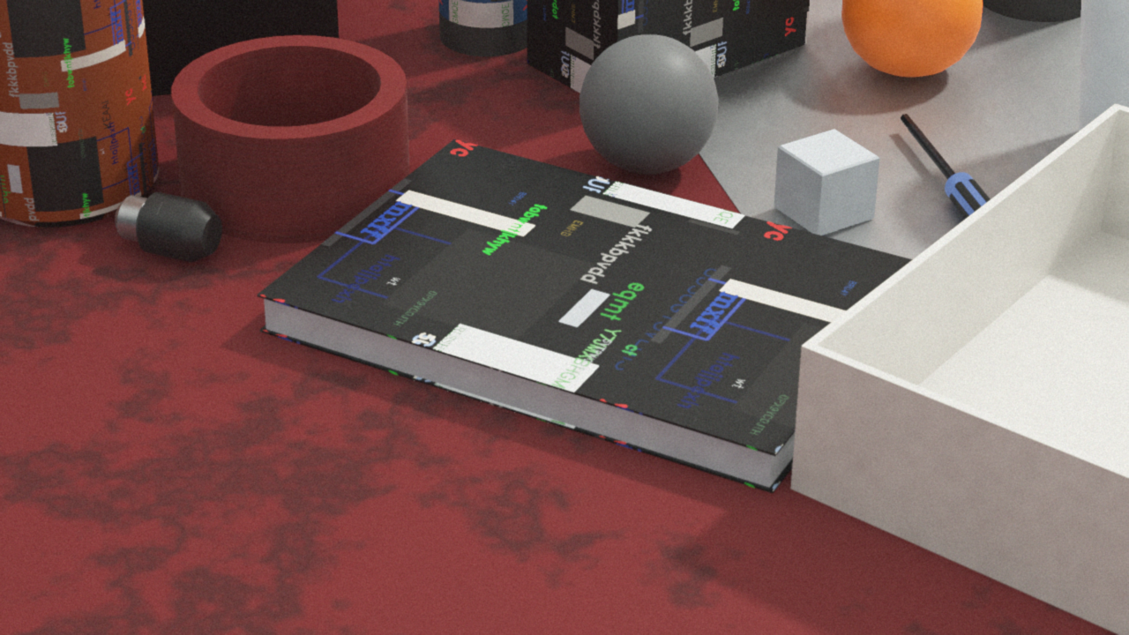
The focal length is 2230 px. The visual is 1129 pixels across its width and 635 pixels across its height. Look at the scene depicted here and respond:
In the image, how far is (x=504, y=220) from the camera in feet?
2.924

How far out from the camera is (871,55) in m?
1.024

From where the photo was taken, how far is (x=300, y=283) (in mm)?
849

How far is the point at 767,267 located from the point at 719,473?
11.7cm

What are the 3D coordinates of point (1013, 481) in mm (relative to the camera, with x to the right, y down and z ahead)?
(142, 52, 704)

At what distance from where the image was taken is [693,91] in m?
0.927

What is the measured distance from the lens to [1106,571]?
696mm

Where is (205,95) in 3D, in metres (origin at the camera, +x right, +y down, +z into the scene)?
(-0.151, -0.093, 0.937)

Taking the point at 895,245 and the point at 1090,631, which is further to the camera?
the point at 895,245

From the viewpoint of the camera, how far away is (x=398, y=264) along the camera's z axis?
86.2cm

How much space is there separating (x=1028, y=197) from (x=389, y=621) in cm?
30.3

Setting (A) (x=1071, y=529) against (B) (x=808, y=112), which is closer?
(A) (x=1071, y=529)

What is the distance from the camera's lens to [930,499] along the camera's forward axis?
73.0 centimetres

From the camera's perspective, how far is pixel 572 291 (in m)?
0.846

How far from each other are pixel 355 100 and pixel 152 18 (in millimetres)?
111

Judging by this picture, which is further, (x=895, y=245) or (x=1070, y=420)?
(x=895, y=245)

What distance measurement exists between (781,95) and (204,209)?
28.7 centimetres
